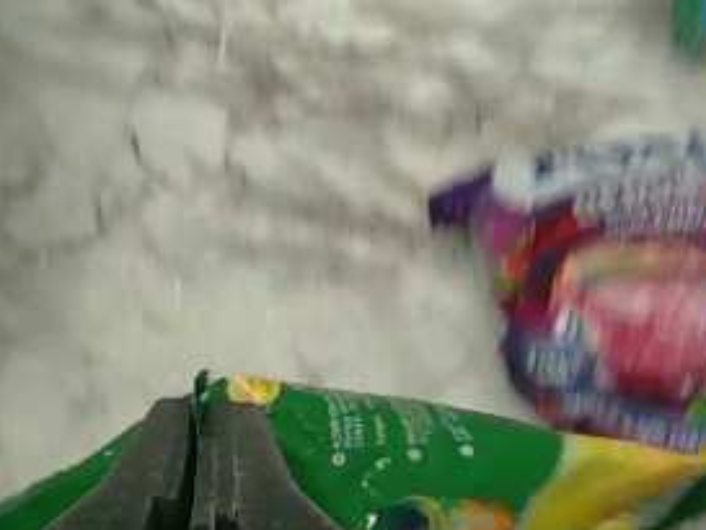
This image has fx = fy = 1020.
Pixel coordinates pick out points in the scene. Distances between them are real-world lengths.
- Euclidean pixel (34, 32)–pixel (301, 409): 30.3 centimetres
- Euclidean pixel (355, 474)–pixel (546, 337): 17.3 centimetres
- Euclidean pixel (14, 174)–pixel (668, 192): 25.0 centimetres
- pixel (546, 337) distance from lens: 34.8 centimetres
